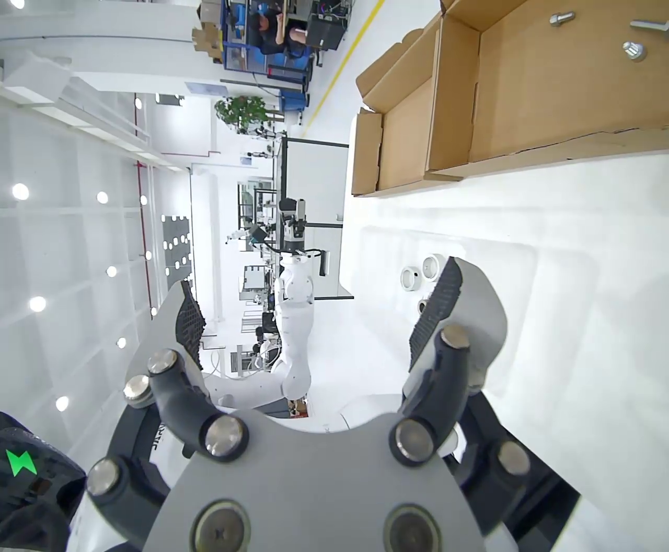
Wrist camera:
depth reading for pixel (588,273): 0.22 m.
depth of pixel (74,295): 4.00 m.
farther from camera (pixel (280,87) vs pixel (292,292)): Pixel (280,87).
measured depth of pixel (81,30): 3.04 m.
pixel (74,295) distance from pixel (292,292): 5.19 m.
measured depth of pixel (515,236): 0.29 m.
